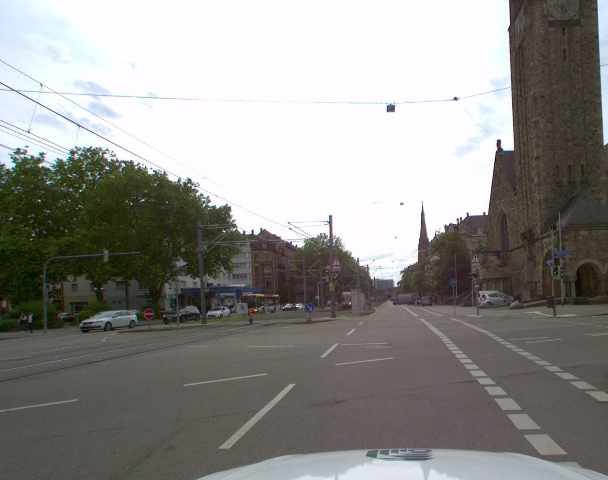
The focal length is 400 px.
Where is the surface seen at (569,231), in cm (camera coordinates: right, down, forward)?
(2332, -98, 3169)

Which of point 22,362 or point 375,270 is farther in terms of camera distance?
point 375,270

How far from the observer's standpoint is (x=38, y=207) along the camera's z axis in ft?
202

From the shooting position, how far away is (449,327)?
1733cm

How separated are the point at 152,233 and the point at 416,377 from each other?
162 ft

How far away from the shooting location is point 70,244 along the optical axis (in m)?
51.6

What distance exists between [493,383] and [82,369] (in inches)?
364

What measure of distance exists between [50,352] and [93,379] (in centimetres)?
806

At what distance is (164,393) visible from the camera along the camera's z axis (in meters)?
7.04

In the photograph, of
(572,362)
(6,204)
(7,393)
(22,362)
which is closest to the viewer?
(572,362)

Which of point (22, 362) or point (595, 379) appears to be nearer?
point (595, 379)

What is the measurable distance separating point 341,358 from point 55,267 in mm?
56186

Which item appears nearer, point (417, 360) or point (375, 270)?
point (417, 360)

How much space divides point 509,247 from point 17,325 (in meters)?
49.7

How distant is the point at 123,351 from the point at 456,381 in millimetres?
11642

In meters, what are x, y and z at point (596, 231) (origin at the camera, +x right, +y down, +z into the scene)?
(25.64, -1.09, 31.13)

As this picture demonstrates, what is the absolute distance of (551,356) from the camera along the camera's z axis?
813 cm

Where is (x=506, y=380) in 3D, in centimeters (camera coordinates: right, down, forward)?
(343, 232, 606)

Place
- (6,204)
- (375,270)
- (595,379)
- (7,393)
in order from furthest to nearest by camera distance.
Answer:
1. (375,270)
2. (6,204)
3. (7,393)
4. (595,379)

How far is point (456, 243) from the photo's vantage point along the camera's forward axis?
205ft

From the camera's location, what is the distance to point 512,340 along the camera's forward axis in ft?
36.3

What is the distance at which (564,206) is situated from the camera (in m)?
37.1

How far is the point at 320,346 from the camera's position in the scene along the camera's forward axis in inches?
479
